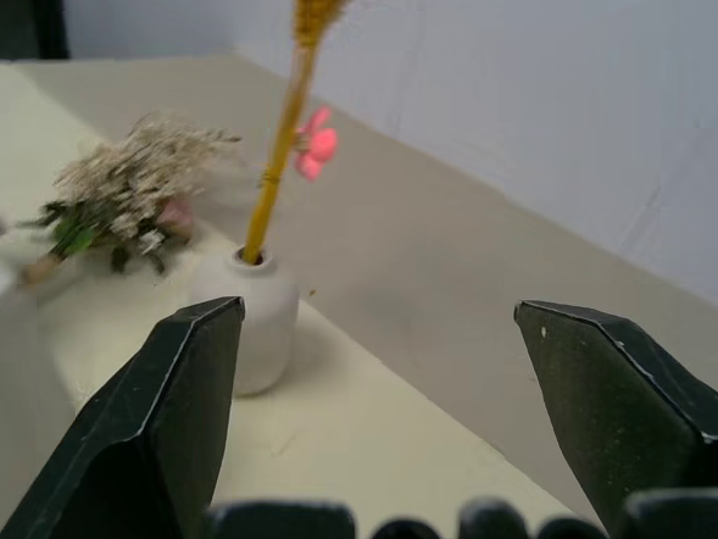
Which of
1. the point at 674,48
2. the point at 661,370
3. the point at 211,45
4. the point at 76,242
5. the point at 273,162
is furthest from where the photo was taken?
the point at 211,45

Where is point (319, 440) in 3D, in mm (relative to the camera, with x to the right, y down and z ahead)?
(-26, 113, 319)

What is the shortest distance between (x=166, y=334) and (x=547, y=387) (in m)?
0.07

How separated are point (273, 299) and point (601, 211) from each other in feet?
1.57

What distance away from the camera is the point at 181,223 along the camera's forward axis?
43.3 cm

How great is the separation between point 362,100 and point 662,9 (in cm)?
40.7

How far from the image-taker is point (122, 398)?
2.44 inches

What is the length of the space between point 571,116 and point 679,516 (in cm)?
62.7

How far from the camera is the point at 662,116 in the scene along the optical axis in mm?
535

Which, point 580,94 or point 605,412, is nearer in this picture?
point 605,412

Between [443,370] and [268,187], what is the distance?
0.21 metres

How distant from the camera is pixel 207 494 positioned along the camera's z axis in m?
0.07

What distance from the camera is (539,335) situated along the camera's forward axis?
9.6 cm

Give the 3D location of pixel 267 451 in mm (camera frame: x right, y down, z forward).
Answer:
(-58, 115, 303)

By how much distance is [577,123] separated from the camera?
23.28 inches

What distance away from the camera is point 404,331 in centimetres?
42.4

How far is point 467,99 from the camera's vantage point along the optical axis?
66.8cm

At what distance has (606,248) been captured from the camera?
621mm

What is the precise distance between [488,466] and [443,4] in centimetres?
57.8

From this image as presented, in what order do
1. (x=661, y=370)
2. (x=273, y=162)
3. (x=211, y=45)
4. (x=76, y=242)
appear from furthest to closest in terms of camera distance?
1. (x=211, y=45)
2. (x=76, y=242)
3. (x=273, y=162)
4. (x=661, y=370)

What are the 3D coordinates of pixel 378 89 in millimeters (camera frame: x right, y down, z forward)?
(30, -279, 744)

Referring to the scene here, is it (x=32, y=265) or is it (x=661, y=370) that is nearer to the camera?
(x=661, y=370)
